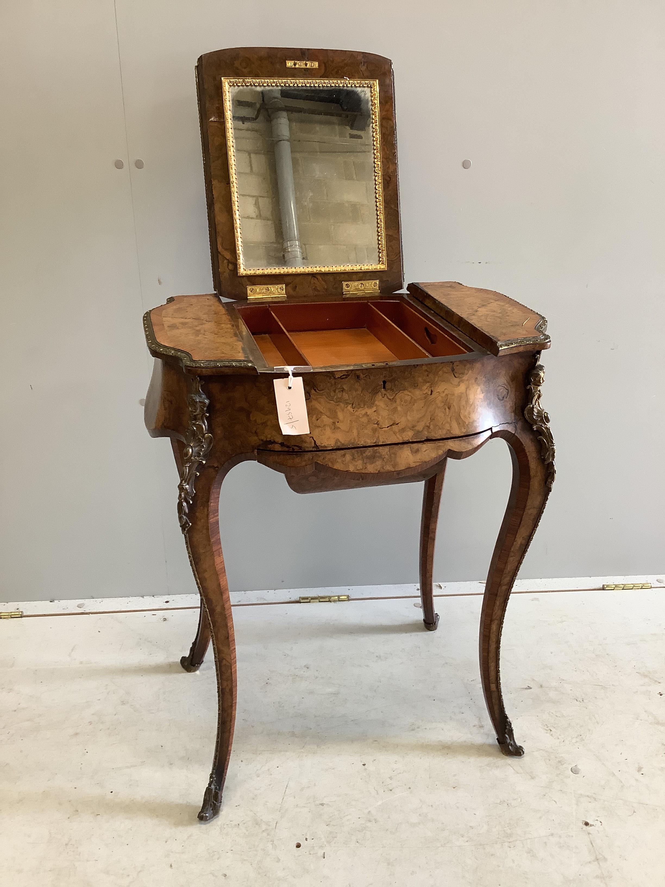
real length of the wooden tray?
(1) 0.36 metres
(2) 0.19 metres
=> 1
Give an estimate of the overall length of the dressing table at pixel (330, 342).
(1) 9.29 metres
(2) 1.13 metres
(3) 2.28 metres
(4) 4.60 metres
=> 2
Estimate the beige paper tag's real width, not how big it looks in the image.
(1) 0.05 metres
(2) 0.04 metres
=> 2
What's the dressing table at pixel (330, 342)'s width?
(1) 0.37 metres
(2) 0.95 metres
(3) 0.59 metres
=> 3
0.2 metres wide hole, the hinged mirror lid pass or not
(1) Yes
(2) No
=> 2
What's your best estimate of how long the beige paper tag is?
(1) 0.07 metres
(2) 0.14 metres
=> 1
